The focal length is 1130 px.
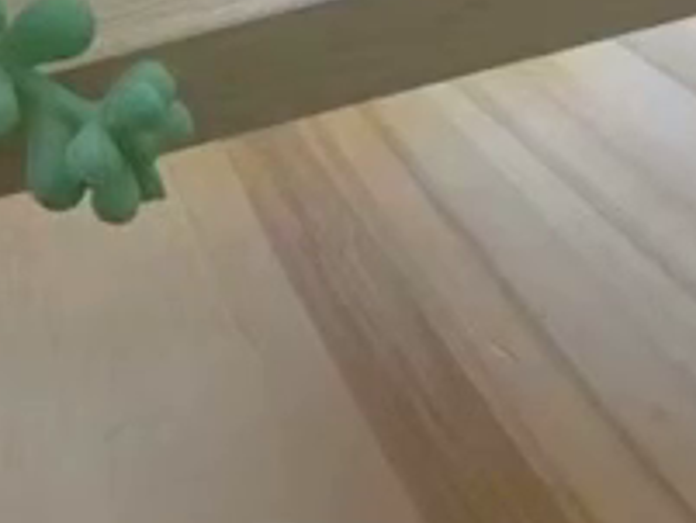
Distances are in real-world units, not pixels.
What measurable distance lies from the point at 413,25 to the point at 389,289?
186 mm

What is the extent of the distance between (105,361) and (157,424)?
3.1 cm

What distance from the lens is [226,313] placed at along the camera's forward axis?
31.1cm

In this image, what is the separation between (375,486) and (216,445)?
42 millimetres

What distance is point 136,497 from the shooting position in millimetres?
260

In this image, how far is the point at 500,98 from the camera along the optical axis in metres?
0.386

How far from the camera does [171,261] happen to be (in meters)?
0.333

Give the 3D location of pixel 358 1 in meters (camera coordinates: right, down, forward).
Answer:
(0.001, -0.028, 0.127)

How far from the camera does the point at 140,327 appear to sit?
12.18 inches

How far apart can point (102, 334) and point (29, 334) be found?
22mm

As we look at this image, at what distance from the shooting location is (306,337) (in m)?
0.300

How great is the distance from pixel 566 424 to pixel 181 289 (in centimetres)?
11.6

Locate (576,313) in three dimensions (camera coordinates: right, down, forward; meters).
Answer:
(0.057, 0.014, 0.298)

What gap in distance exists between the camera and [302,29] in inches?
4.97

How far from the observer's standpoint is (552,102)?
1.251 feet

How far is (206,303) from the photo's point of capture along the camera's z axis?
31.5 centimetres

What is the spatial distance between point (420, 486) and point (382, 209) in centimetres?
10.9

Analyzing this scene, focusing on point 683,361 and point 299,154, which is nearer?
point 683,361

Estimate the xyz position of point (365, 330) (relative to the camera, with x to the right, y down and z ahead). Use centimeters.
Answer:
(0.4, 1.9, 29.9)
